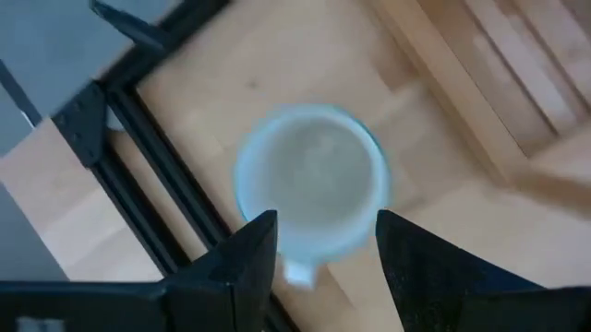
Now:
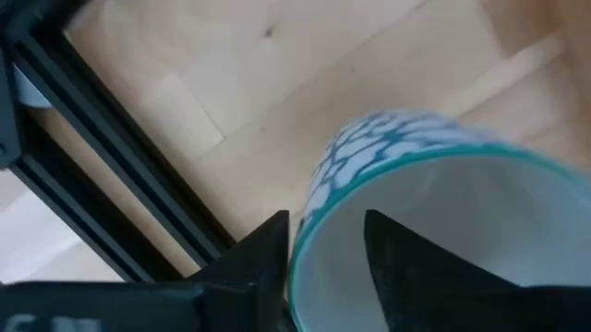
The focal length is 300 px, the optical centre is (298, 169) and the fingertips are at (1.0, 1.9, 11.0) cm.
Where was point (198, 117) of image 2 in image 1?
[208, 136]
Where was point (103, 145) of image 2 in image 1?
[150, 153]
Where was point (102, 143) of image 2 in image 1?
[149, 151]
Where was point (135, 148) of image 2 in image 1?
[168, 155]
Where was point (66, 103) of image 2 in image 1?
[132, 128]
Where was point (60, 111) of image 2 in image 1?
[129, 132]
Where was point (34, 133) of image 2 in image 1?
[108, 146]
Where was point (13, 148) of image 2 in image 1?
[96, 153]
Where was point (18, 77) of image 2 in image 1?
[108, 111]
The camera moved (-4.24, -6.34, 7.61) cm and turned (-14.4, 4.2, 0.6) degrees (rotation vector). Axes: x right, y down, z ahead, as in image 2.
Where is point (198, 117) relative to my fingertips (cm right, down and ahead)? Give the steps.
Same point in image 1: (208, 136)
Lens distortion: small
With the camera's turn undone = (208, 136) rotated by (14.4, -4.2, -0.6) degrees = (176, 55)
Disparity in y = 55 − 117 = -62 px
Pixels from centre = 55 − 169 = -114 px
Depth = (focal length × move down − pixels from centre × move ahead) ÷ disparity = (300 × (-6.34) − (-114) × 7.61) ÷ (-62) = (-1902 − (-867.54)) ÷ (-62) = -1034.46 ÷ (-62) = 16.7 cm
Right of the camera = (x − centre x) × depth ÷ focal length = (198 − 298) × 16.7 ÷ 300 = -5.6 cm
Down from the camera = (y − centre y) × depth ÷ focal length = (117 − 169) × 16.7 ÷ 300 = -2.9 cm
From the fingertips = (right, down, depth) − fingertips = (-5.6, -2.9, 16.7) − (1.0, 1.9, 11.0) = (-6.6, -4.8, 5.7) cm
Would closing now pinch that exact spot? no
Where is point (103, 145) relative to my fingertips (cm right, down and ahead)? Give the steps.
Same point in image 1: (150, 153)
Lens distortion: small
With the camera's turn undone = (150, 153) rotated by (14.4, -4.2, -0.6) degrees = (113, 74)
Disparity in y = 74 − 145 = -71 px
Pixels from centre = 74 − 169 = -95 px
Depth = (focal length × move down − pixels from centre × move ahead) ÷ disparity = (300 × (-6.34) − (-95) × 7.61) ÷ (-71) = (-1902 − (-722.95)) ÷ (-71) = -1179.05 ÷ (-71) = 16.6 cm
Right of the camera = (x − centre x) × depth ÷ focal length = (103 − 298) × 16.6 ÷ 300 = -10.8 cm
Down from the camera = (y − centre y) × depth ÷ focal length = (145 − 169) × 16.6 ÷ 300 = -1.3 cm
From the fingertips = (right, down, depth) − fingertips = (-10.8, -1.3, 16.6) − (1.0, 1.9, 11.0) = (-11.8, -3.2, 5.6) cm
Would closing now pinch that exact spot? no
